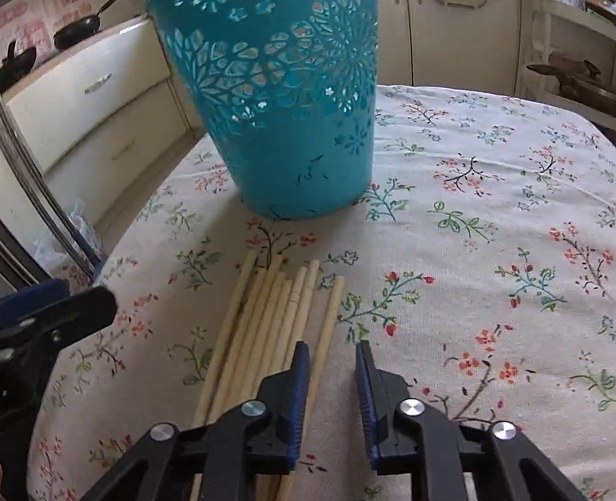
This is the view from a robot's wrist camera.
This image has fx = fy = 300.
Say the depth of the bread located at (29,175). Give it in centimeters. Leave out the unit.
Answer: not in the image
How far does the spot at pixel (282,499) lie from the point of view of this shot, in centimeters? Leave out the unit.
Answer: 8.5
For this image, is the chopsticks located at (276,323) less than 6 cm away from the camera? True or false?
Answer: false
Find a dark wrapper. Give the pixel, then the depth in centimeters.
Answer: not in this picture
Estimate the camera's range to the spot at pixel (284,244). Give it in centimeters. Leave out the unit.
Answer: 18.1
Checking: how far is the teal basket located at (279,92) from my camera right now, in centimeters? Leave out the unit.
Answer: 12.6
